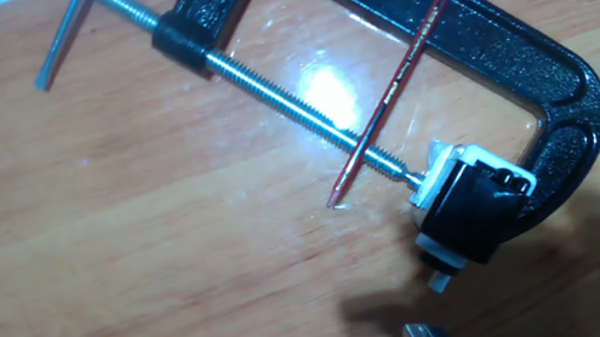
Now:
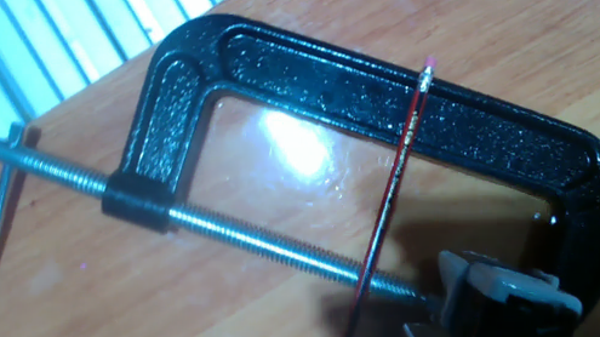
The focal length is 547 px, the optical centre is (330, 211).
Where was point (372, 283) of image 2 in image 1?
[367, 152]
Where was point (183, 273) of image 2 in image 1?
[209, 117]
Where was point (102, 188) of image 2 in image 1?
[155, 23]
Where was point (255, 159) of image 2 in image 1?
[289, 29]
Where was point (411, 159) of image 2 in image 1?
[425, 56]
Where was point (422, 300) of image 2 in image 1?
[406, 176]
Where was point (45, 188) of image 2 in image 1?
[107, 19]
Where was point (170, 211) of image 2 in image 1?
[208, 54]
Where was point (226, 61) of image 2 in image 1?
out of view
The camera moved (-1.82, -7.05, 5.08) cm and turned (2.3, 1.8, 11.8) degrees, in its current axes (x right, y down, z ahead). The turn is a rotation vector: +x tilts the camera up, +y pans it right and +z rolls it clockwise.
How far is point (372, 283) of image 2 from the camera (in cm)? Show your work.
Match in image 1: (367, 152)
Lens distortion: small
With the camera's turn undone = (367, 152) rotated by (-2.3, -1.8, -11.8) degrees = (339, 170)
Parallax in y = 170 − 283 = -113 px
Pixels from centre = 170 − 211 = -41 px
Depth = (focal length × move down − pixels from centre × move ahead) / parallax = (547 × (-7.05) − (-41) × 5.08) / (-113) = (-3856.35 − (-208.28)) / (-113) = -3648.07 / (-113) = 32.3 cm
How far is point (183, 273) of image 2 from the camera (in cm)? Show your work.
Match in image 1: (209, 117)
Lens distortion: small
With the camera's turn undone = (209, 117) rotated by (-2.3, -1.8, -11.8) degrees = (177, 167)
Parallax in y = 167 − 273 = -106 px
Pixels from centre = 167 − 211 = -44 px
Depth = (focal length × move down − pixels from centre × move ahead) / parallax = (547 × (-7.05) − (-44) × 5.08) / (-106) = (-3856.35 − (-223.52)) / (-106) = -3632.83 / (-106) = 34.3 cm
